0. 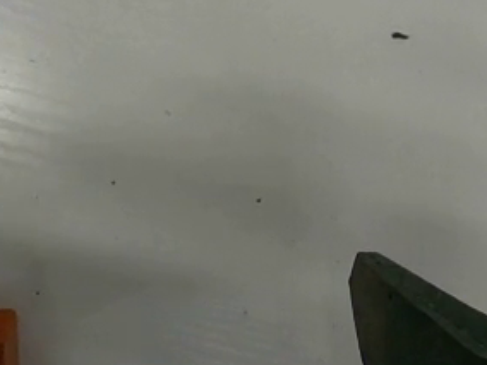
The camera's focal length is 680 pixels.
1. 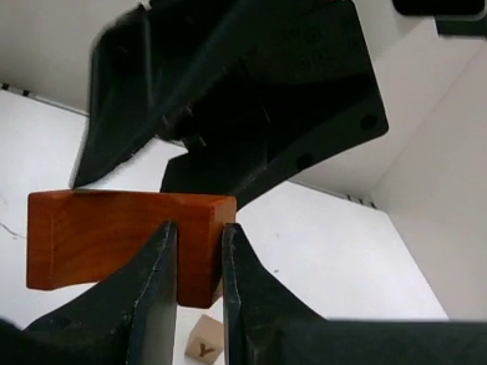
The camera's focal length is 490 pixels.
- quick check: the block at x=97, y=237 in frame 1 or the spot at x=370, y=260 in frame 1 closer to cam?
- the block at x=97, y=237 in frame 1
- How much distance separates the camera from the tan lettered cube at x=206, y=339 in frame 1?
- ~0.463m
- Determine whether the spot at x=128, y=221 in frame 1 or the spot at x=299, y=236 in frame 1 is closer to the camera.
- the spot at x=128, y=221 in frame 1
